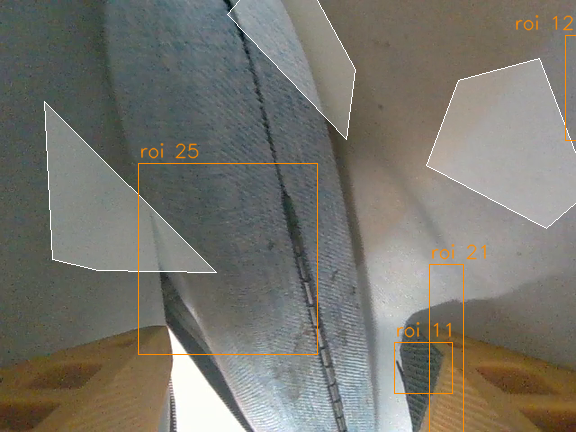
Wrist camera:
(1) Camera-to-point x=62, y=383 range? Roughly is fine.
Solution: 3 in
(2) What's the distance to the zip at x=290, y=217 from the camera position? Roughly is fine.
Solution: 3 in
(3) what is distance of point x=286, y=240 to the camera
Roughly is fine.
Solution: 3 in
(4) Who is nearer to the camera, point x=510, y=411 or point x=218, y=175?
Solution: Point x=510, y=411
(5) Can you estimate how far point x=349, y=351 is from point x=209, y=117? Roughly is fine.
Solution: 3 in
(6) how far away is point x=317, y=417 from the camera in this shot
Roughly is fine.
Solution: 4 in
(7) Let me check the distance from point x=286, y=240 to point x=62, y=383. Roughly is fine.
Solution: 2 in
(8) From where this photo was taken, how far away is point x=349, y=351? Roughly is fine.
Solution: 4 in
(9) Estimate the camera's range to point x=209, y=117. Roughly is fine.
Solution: 3 in
